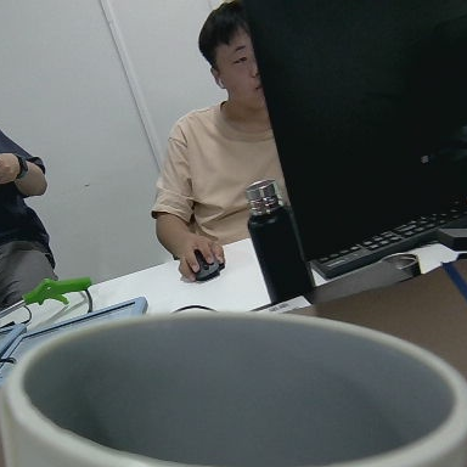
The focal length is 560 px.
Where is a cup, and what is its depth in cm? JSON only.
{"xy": [231, 449], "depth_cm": 14.7}
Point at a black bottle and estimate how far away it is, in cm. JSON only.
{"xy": [285, 270], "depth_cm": 79.7}
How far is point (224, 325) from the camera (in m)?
0.146
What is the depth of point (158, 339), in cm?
14.4
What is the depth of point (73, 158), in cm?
254.3
